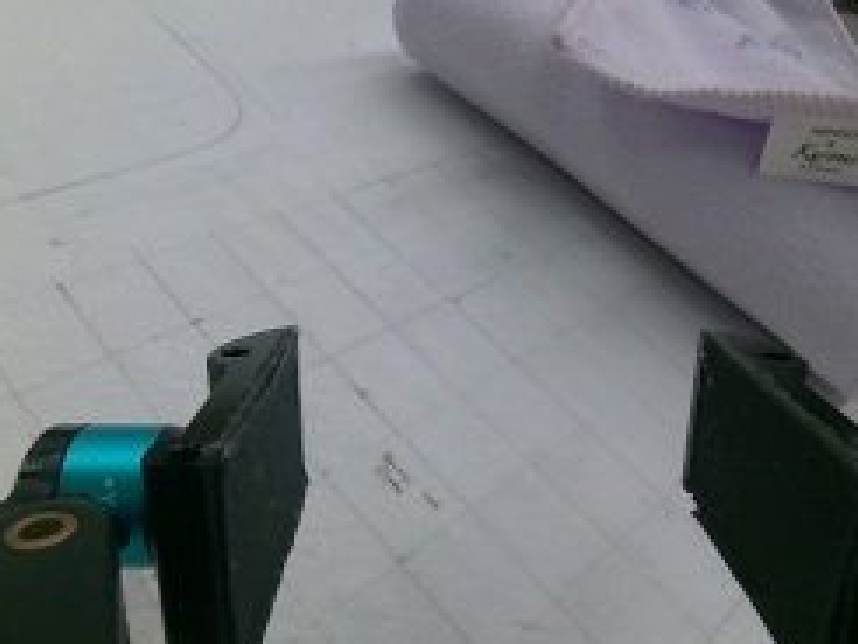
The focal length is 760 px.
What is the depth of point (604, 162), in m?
0.223
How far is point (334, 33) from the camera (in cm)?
28.2
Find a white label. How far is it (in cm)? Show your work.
Location: (835, 152)
Edge pixels: (827, 184), (835, 119)
Size in pixels = √((835 − 827)² + (184 − 119)²) = 65 px
Real size ≈ 1.6 cm
Depth = focal length × real size ÷ size in pixels = 760 × 1.6 ÷ 65 = 18.7 cm
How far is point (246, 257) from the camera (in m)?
0.188
